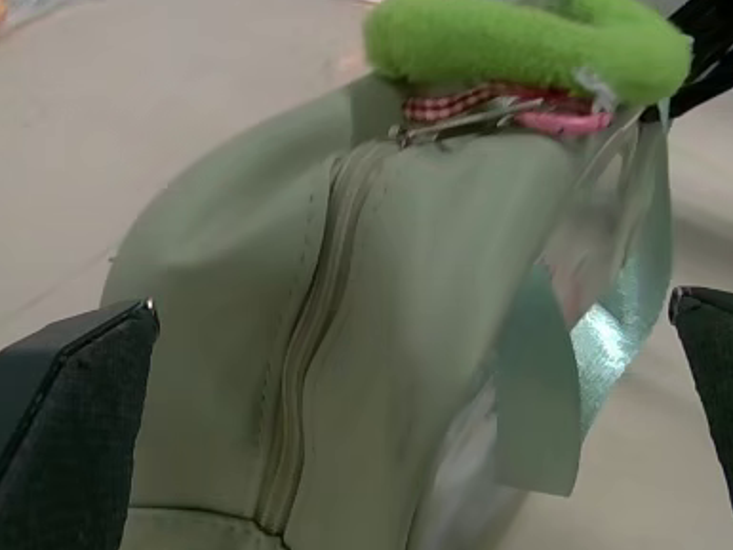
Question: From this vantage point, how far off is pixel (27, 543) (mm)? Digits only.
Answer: 64

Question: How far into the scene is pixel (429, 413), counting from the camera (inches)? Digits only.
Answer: 5.5

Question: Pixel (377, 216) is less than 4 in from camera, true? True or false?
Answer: false

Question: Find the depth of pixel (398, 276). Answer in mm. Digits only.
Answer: 145

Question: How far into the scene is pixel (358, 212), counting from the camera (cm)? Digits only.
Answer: 15.1

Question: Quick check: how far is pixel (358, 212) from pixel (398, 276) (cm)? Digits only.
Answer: 1.6

